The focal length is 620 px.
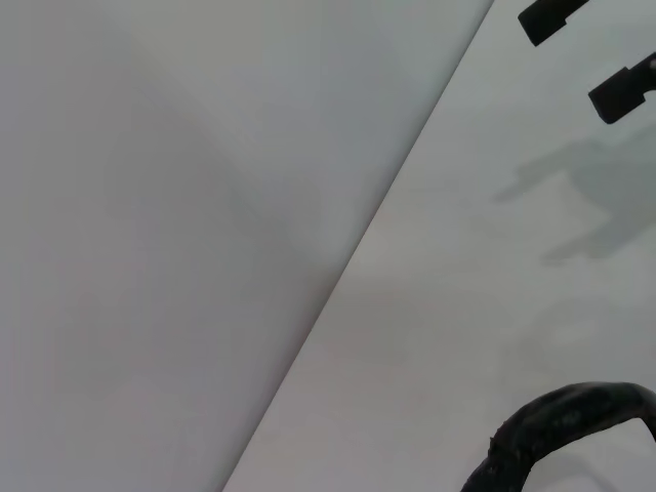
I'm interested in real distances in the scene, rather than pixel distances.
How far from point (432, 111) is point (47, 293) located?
386mm

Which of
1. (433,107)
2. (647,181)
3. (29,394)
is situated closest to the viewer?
(29,394)

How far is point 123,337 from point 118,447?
0.067 m

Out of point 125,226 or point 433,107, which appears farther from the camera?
point 433,107

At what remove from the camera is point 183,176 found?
15.03 inches

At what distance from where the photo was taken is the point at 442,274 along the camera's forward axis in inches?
17.53

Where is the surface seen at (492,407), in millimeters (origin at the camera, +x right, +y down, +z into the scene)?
(99, 92, 364)

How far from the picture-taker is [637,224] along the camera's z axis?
0.392 m

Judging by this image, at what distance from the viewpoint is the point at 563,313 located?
379 millimetres

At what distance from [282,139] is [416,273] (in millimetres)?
138

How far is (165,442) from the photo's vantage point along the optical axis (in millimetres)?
402

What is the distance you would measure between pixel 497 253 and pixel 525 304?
49mm

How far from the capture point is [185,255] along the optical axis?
0.391 metres

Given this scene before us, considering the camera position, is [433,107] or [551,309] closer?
[551,309]

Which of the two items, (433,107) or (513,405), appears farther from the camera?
(433,107)

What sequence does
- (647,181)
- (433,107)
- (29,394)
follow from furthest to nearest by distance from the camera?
1. (433,107)
2. (647,181)
3. (29,394)

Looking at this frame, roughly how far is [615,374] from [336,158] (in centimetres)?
25.1

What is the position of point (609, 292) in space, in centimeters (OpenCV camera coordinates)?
(17.1, 2.6, 37.3)

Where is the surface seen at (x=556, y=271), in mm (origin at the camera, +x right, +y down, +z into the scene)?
(149, 14, 400)

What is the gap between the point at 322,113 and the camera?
469mm

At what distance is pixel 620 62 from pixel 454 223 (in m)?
0.183

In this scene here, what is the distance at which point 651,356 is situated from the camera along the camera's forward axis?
33.9 cm

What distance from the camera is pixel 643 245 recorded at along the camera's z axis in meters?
0.382
